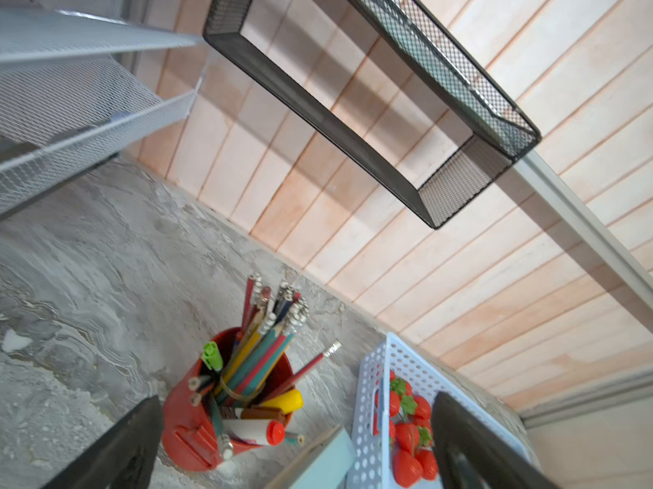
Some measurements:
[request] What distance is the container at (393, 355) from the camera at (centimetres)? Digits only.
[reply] 45.3
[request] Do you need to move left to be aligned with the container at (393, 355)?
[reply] No
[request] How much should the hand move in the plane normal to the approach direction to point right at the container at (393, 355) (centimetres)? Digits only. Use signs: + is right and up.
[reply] 16.2, -26.2
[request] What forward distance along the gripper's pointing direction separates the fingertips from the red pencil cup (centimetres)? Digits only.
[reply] 7.3
